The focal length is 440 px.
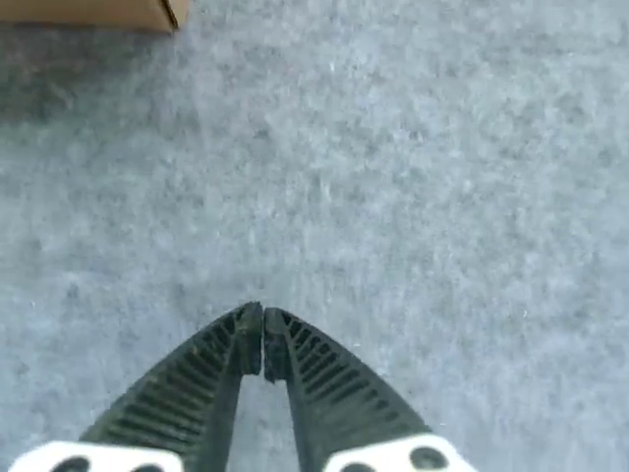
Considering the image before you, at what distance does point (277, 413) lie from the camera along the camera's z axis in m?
0.14

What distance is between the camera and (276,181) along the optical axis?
0.15 m

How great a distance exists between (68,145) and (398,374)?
135 mm

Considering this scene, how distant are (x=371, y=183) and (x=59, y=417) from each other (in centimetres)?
12.4

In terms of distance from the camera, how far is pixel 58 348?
141 millimetres

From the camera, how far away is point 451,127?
156 mm

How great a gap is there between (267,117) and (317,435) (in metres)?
0.11

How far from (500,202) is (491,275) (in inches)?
1.00

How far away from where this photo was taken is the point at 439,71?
0.524 ft

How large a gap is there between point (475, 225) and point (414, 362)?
5.0cm

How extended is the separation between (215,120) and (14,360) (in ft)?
0.33

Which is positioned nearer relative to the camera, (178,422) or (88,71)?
(178,422)

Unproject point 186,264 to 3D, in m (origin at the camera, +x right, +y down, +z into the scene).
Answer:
(-0.044, 0.009, 0.146)

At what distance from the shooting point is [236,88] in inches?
6.22

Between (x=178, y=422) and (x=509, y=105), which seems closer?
(x=178, y=422)

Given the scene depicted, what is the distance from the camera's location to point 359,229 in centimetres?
14.9

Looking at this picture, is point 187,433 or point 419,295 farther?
point 419,295

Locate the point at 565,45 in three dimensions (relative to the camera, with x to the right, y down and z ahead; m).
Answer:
(0.089, -0.069, 0.162)

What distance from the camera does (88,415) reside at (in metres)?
0.14

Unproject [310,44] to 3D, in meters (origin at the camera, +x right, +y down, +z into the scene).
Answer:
(-0.004, -0.069, 0.161)

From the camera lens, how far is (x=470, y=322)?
0.470 ft
